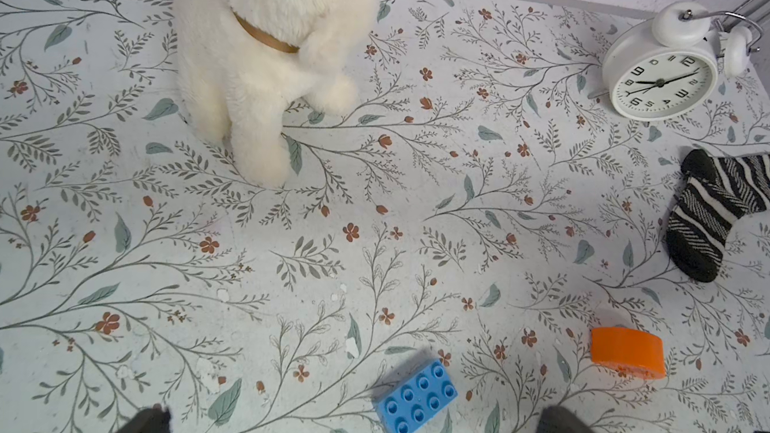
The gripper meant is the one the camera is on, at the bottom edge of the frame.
Which way to the orange half-round brick at pixel (627, 352) from the tool tip, left or right?
Right.
From where this photo was taken, how far away is the light-blue oblong brick at pixel (417, 400)?
Roughly 12.3 inches.
Is the light-blue oblong brick at pixel (417, 400) to the gripper's left or to its right?
Right.
How far is the orange half-round brick at pixel (627, 352) from me, looking through this camera?
Roughly 14.2 inches.
